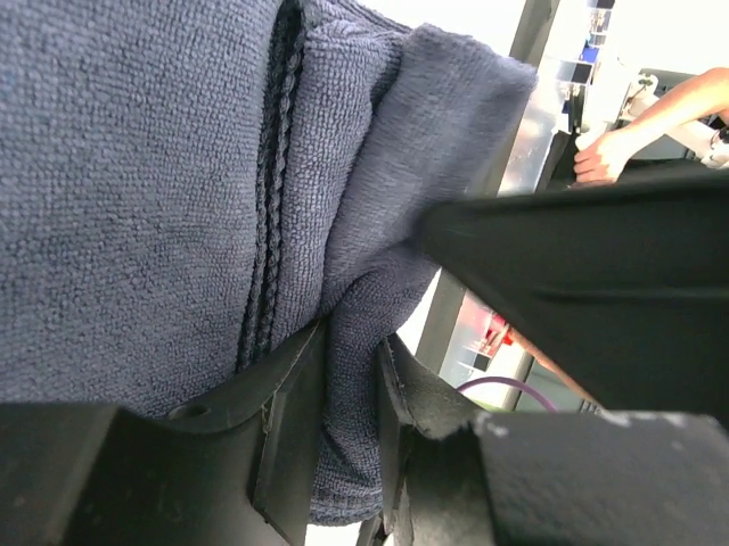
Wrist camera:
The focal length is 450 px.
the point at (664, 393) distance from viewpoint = 9.7 centimetres
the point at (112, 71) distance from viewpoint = 6.9 centimetres
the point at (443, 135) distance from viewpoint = 11.4 centimetres
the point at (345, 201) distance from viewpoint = 11.9 centimetres
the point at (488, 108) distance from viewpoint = 11.8 centimetres
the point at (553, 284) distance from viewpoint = 10.6 centimetres
